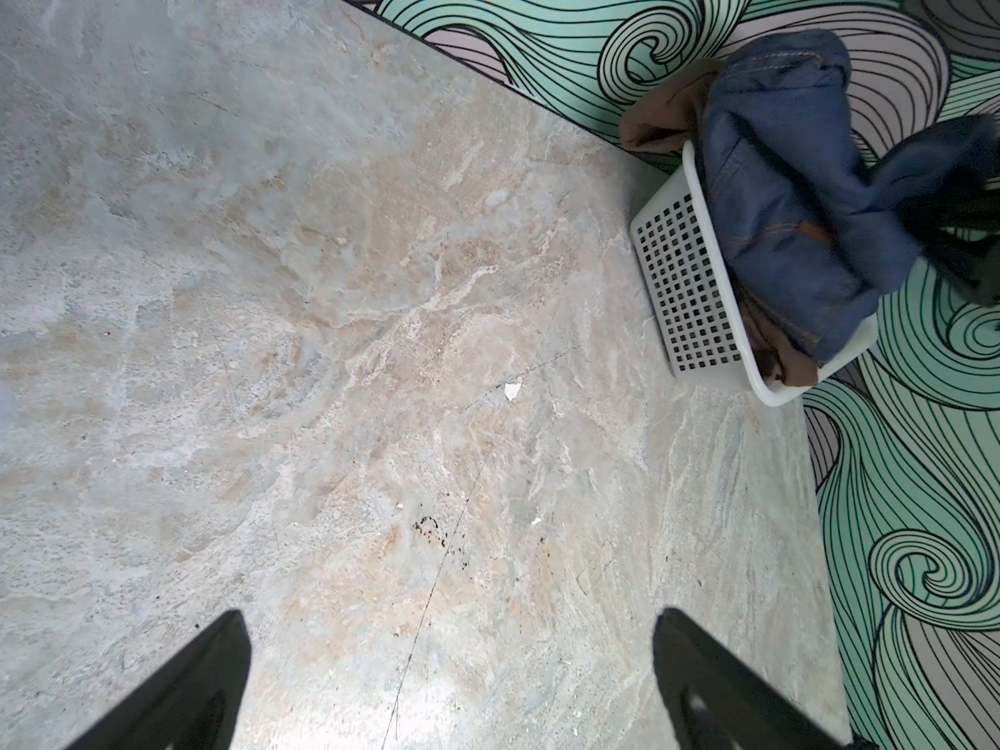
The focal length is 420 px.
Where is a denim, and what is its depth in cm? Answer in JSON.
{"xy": [816, 243], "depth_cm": 38.7}
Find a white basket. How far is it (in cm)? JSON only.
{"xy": [679, 254], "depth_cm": 43.8}
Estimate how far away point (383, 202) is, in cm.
35.2
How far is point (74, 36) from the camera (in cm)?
26.6
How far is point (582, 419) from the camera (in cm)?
42.0
